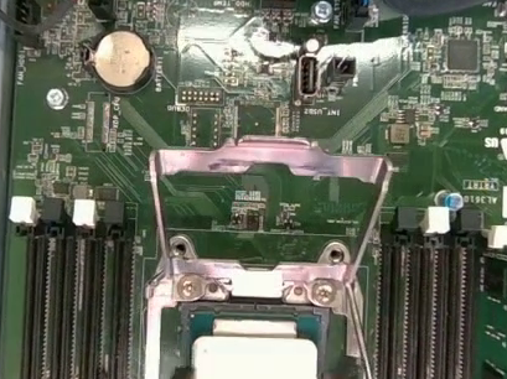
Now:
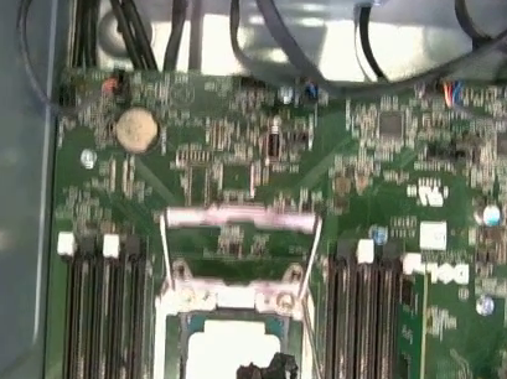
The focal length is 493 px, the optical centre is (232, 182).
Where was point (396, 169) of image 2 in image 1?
[470, 113]
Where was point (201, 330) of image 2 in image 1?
[209, 331]
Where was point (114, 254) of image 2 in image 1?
[89, 223]
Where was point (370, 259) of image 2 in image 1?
[444, 229]
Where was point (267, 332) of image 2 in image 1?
[298, 334]
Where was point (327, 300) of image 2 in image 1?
[380, 289]
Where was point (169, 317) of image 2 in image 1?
[165, 311]
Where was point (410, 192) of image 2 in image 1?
[490, 144]
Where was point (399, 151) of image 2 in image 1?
[475, 89]
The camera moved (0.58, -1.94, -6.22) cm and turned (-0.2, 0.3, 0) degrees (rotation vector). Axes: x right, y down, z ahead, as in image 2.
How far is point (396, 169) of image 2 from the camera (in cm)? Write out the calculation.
Same point in image 1: (470, 113)
Lens distortion: small
With the camera's turn undone = (470, 113) rotated by (0.2, -0.3, 0) degrees = (467, 111)
Disparity in x = 467 - 396 = 71 px
Pixels from centre = 467 - 232 = 235 px
Depth = (focal length · move right - pixels from centre · move ahead) / disparity = (493 · 0.58 - 235 · (-6.22)) / 71 = (285.94 - (-1461.7)) / 71 = 1747.64 / 71 = 24.6 cm
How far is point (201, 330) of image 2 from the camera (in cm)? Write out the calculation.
Same point in image 1: (209, 331)
Lens distortion: small
With the camera's turn undone = (209, 331) rotated by (0.2, -0.3, 0) degrees = (206, 329)
Disparity in x = 206 - 201 = 5 px, too small to triangulate
Estimated depth ≈ 23.2 cm
